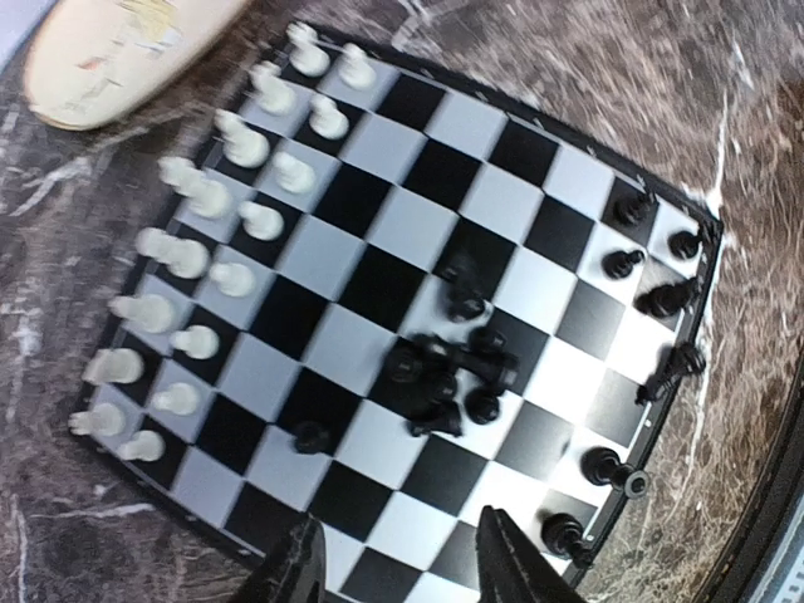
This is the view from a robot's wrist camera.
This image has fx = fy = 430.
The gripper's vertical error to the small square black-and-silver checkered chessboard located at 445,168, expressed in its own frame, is 6 cm up.
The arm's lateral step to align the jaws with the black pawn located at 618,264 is 10 cm to the right.
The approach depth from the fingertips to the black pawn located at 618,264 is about 11 cm.
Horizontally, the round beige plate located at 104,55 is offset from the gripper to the left.
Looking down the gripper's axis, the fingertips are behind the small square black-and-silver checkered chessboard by 15 cm.
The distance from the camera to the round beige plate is 23 cm.
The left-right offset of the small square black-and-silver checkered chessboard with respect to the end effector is 2 cm to the right.
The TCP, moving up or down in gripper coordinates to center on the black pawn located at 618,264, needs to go 3 cm up.
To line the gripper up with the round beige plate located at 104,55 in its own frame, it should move 21 cm to the left and 16 cm up.
